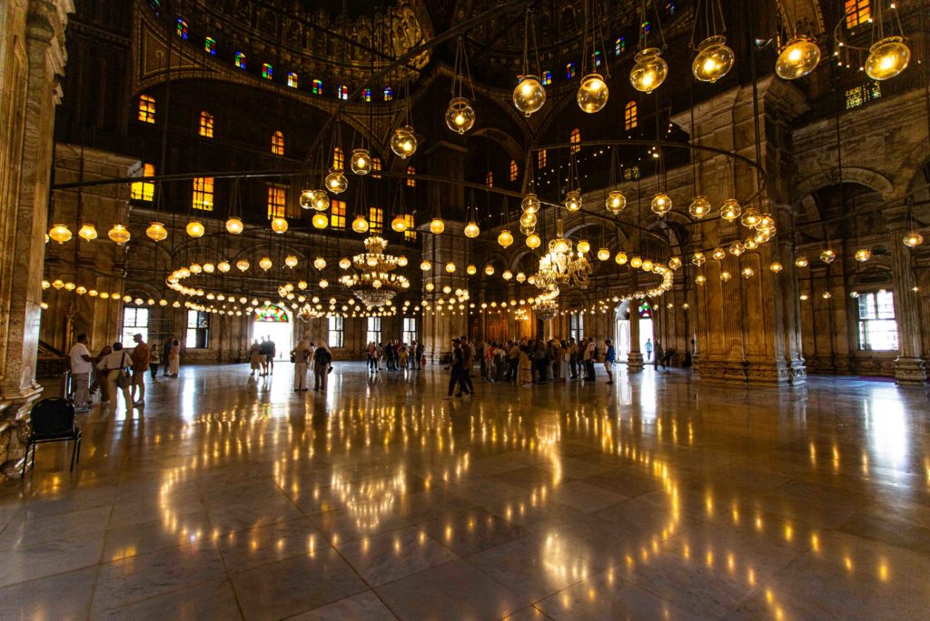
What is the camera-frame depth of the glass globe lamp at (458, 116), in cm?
442.2
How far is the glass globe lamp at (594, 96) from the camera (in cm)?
378.9
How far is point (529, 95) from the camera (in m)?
3.891
